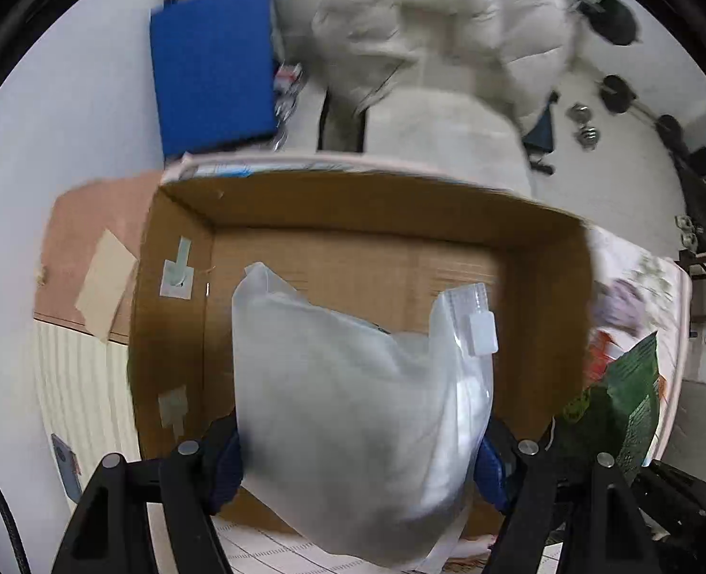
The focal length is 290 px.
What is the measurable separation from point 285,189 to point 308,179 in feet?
0.08

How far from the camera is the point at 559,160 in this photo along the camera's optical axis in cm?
101.8

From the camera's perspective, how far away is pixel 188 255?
0.761 ft

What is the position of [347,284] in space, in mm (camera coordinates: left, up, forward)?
(5, 2, 262)

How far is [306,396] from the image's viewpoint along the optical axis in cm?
8.3

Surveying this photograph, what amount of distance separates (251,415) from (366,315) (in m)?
0.18

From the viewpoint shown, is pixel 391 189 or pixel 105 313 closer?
pixel 391 189

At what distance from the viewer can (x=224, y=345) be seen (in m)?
0.26

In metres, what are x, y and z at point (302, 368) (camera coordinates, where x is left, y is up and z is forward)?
(0.015, -0.025, 0.085)

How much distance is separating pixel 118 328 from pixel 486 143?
2.620 feet

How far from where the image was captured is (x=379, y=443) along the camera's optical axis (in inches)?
3.06

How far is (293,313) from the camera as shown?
0.09 metres

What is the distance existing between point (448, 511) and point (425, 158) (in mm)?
651

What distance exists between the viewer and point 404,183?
6.48 inches

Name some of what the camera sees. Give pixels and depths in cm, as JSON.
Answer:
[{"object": "open brown cardboard box", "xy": [354, 272], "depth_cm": 26.3}, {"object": "frosted white plastic pouch", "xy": [354, 391], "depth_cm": 8.1}]

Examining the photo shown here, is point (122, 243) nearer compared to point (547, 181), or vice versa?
point (122, 243)

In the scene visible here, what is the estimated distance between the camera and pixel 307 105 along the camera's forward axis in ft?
2.03

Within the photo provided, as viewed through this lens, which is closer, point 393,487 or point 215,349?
point 393,487
